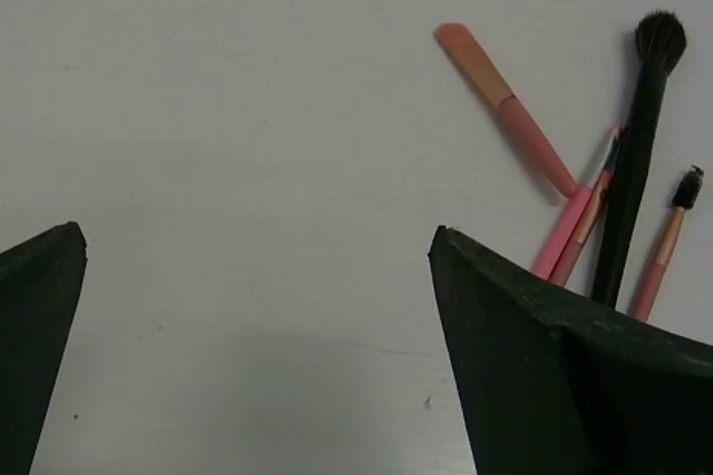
Ranked by vertical place in the image, with rank 1 nearest the top edge, which of the dark tuft seen at (659, 36) or the pink pencil seen at (577, 202) has the lower-numbered rank?
Answer: the dark tuft
If the gripper swept sideways toward the pink pencil seen at (577, 202), which of its sides, left or right, would the gripper reach first, as seen from the camera?
Answer: left
